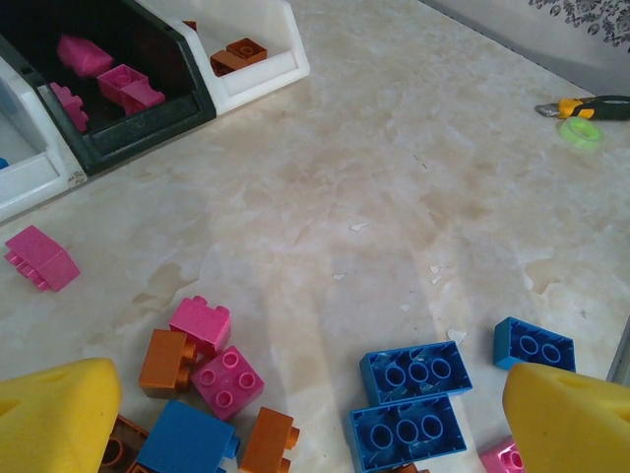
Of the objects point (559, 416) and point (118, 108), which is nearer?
point (559, 416)

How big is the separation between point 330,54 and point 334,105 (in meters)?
0.103

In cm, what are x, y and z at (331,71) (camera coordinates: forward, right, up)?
(46.0, 2.7, 20.0)

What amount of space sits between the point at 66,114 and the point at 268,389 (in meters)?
0.232

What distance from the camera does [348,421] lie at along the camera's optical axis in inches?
9.02

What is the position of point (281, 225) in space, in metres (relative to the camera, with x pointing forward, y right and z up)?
(0.320, -0.023, 0.012)

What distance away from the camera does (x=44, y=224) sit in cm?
28.7

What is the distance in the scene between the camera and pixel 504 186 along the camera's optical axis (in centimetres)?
38.9

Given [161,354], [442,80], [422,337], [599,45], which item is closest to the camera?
[161,354]

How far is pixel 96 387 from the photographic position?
8.5 centimetres

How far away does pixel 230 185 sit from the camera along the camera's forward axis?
0.336 meters

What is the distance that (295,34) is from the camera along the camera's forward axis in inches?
15.00

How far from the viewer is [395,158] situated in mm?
389

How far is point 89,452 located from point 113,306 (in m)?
0.196

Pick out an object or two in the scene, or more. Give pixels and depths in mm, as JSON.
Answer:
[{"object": "orange brick", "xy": [241, 51], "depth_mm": 409}]

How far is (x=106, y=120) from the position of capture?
353 mm

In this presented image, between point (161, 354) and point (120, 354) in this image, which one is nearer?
point (161, 354)

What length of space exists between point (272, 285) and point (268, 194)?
88 mm
